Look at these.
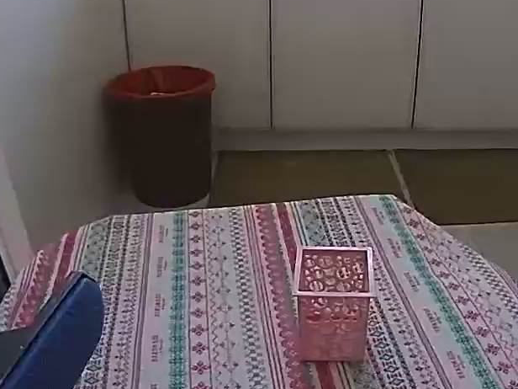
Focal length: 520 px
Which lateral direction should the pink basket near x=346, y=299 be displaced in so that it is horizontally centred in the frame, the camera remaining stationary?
left
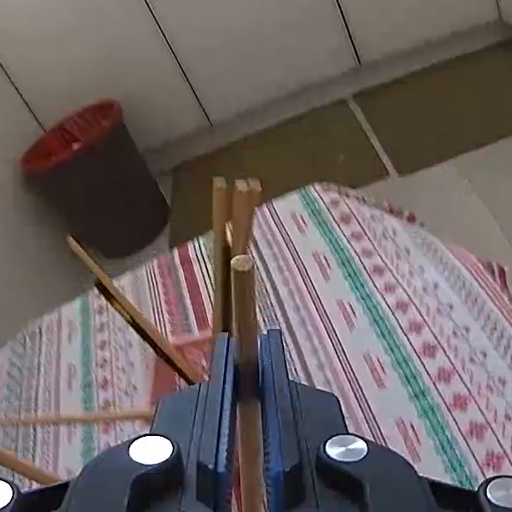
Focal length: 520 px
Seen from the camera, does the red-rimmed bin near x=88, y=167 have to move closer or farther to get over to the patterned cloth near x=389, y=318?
closer
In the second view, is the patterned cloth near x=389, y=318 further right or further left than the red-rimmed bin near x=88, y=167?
right
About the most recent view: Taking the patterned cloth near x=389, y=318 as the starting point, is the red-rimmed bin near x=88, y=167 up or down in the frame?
up
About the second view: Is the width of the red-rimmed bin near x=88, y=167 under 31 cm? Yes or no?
yes
